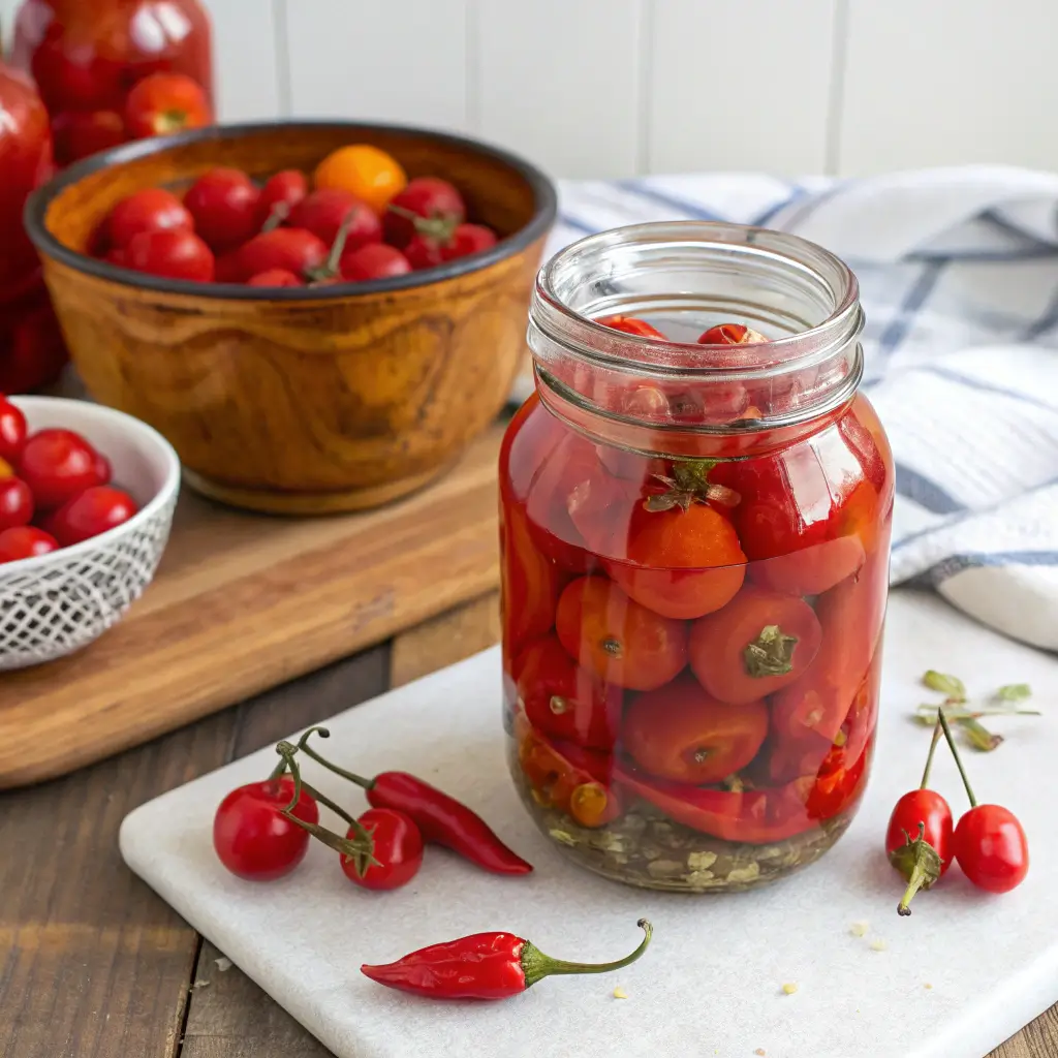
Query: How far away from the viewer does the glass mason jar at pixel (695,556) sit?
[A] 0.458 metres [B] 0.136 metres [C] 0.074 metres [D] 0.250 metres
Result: A
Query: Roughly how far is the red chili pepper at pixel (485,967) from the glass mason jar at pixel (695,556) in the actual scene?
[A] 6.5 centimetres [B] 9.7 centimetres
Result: B
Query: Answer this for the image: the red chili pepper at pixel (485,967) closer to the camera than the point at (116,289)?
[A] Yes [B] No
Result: A
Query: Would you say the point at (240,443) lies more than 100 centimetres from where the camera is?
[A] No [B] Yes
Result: A
